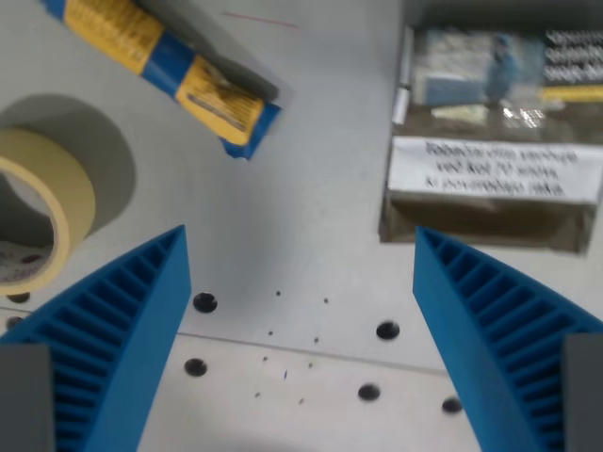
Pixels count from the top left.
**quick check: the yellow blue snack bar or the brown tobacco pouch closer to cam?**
the yellow blue snack bar

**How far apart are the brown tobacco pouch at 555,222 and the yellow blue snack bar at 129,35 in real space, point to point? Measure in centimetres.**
around 29.6 cm

